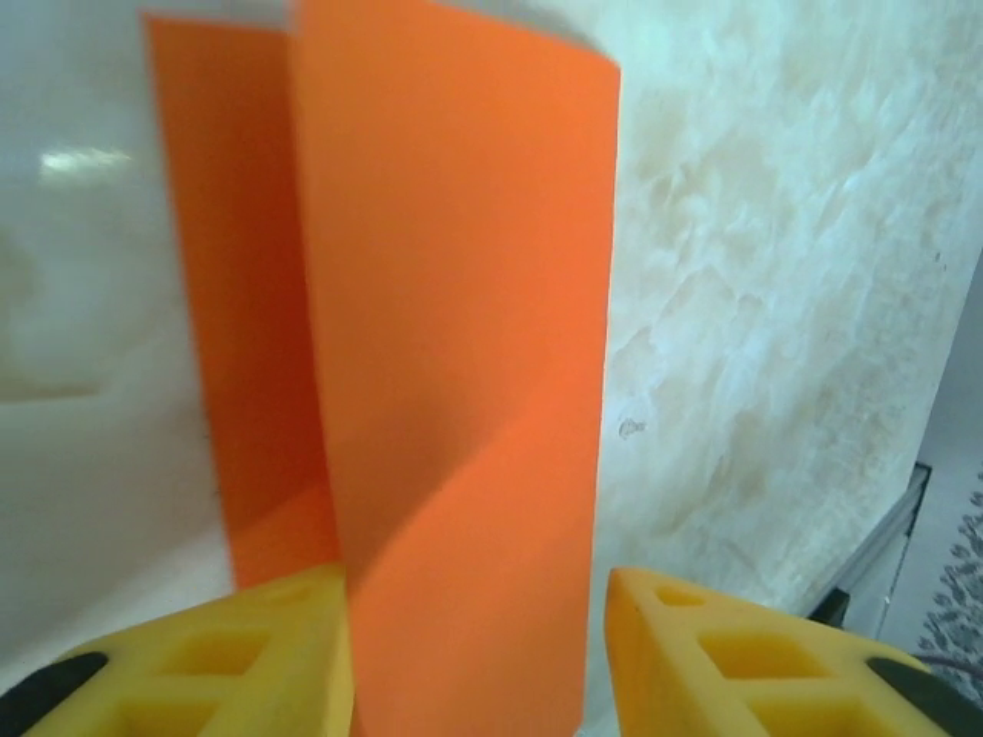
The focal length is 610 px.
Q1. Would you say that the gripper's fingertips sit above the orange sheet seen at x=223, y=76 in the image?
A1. no

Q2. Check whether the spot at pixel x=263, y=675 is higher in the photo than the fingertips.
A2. no

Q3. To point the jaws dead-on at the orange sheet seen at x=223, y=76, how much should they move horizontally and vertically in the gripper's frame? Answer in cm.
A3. 3.6 to the left / 7.3 up

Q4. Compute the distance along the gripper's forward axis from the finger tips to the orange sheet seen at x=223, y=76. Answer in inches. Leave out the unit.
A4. 0.8

